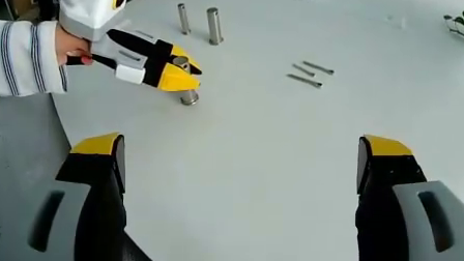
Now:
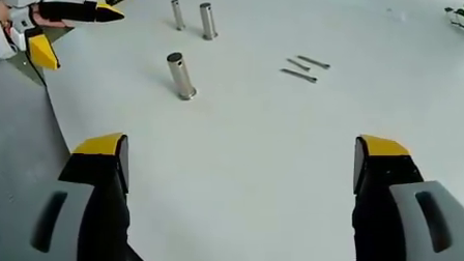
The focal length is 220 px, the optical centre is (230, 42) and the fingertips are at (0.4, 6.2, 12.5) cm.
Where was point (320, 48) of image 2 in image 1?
[323, 53]
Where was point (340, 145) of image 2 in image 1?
[344, 148]
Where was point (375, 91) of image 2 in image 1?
[377, 96]
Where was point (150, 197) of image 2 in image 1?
[151, 199]
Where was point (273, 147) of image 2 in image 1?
[280, 150]
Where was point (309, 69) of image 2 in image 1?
[313, 75]
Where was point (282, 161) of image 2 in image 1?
[288, 163]
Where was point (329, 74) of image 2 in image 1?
[333, 79]
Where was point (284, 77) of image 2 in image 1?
[289, 82]
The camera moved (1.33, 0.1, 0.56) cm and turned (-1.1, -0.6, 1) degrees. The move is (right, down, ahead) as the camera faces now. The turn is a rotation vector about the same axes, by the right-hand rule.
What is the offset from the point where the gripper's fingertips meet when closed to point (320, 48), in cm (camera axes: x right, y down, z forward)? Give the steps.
In image 1: (323, 53)
Lens distortion: small
Without the rotation = (323, 53) rotated by (1.1, 0.6, -1) degrees = (326, 47)
Disparity in x = 326 - 320 = 6 px, too small to triangulate
Depth by eye ~ 34.0 cm
Right of the camera ~ 14.7 cm
Down from the camera ~ 1.0 cm
From the fingertips = (right, down, depth) - fingertips = (14.7, 1.0, 34.0) - (0.4, 6.2, 12.5) = (14.3, -5.2, 21.5) cm
Between the fingers? no
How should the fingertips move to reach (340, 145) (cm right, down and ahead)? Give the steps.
In image 1: (344, 148)
Lens distortion: too large to triangulate
Depth by eye ~ 19.7 cm
Right of the camera ~ 11.8 cm
Down from the camera ~ 11.1 cm
From the fingertips = (right, down, depth) - fingertips = (11.8, 11.1, 19.7) - (0.4, 6.2, 12.5) = (11.4, 4.9, 7.2) cm
Between the fingers? no
